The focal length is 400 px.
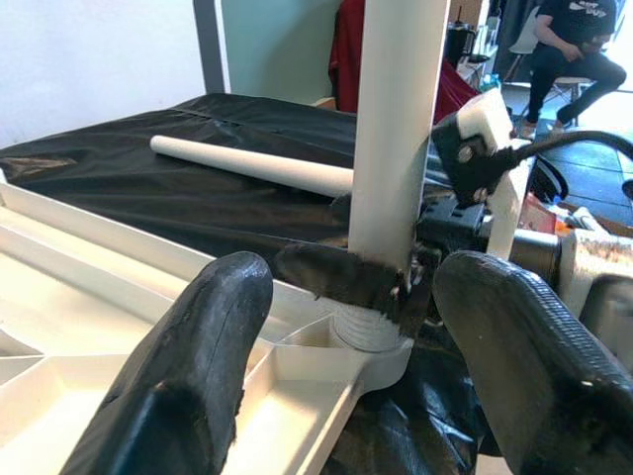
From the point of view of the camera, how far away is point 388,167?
0.181 m

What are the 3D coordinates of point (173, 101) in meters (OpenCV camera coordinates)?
(-0.314, -0.287, 0.838)

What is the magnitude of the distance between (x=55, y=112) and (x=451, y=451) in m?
0.732

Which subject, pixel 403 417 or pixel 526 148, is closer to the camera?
pixel 526 148

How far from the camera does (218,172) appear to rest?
19.89 inches

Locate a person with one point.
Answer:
[574, 41]

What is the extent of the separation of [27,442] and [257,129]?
53.5cm

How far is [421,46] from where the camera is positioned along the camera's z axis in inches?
6.19

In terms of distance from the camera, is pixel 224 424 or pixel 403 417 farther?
pixel 403 417

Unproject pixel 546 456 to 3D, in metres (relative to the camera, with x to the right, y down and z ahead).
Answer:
(0.037, 0.036, 0.064)

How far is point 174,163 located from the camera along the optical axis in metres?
0.525

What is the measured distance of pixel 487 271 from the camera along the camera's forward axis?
8.2 cm

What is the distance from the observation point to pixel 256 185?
0.485 metres

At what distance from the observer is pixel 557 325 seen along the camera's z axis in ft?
0.213

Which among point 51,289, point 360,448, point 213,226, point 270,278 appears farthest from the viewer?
point 213,226

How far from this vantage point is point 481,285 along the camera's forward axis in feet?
0.269

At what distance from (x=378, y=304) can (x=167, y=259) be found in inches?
7.27

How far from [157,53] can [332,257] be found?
2.513 ft
